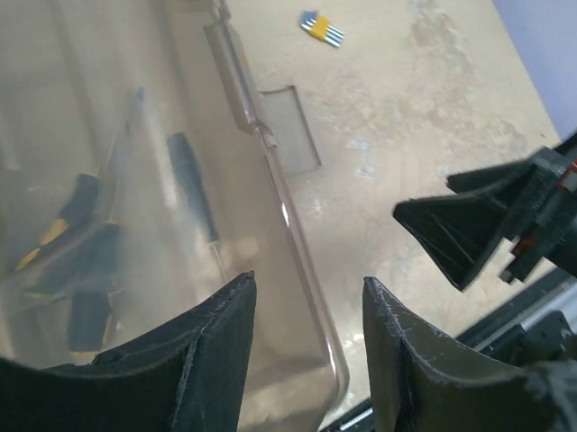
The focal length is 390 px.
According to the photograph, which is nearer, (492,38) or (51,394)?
(51,394)

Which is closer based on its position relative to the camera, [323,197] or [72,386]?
[72,386]

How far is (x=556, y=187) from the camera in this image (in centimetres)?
19.4

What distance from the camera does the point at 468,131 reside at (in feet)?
1.79

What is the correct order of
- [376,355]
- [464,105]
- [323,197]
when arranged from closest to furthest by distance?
1. [376,355]
2. [323,197]
3. [464,105]

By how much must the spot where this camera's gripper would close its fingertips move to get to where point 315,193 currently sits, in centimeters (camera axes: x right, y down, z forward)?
(2.6, -5.3, 32.8)

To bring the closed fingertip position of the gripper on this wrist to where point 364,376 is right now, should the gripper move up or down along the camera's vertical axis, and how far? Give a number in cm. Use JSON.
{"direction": "down", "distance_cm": 16.5}

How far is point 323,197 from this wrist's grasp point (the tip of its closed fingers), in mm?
335

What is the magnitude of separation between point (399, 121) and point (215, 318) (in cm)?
48.2

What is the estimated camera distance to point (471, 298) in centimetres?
50.0

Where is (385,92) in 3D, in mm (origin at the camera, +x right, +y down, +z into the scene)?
(134, -171, 525)

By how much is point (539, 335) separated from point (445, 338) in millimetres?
546

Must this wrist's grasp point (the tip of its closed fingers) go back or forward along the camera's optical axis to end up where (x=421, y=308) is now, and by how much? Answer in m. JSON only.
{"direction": "forward", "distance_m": 0.333}

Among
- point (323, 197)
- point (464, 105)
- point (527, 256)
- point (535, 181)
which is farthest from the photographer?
point (464, 105)

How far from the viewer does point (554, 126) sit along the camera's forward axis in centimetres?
60.6

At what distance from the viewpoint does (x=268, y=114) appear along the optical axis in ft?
1.57

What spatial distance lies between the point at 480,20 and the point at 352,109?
0.965 feet

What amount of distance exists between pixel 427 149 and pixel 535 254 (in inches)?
12.96

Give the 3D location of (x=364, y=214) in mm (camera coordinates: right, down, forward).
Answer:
(98, -2, 486)

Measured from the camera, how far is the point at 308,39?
0.51 meters

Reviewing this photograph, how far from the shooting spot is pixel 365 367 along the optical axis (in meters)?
0.45

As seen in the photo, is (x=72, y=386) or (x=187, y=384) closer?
(x=72, y=386)

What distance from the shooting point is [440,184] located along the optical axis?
1.708ft

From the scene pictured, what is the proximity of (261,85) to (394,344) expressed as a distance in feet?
1.47

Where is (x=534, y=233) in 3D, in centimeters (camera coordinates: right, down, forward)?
(14.7, 1.0, 21.6)

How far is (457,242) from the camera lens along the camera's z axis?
0.25 meters

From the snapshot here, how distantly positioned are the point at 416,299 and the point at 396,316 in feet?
1.37
